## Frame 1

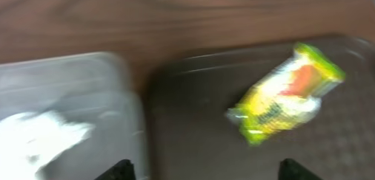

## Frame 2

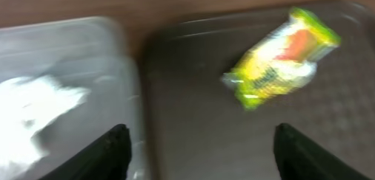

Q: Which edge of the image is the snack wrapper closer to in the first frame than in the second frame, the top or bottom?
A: bottom
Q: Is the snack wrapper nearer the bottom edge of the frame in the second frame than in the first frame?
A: no
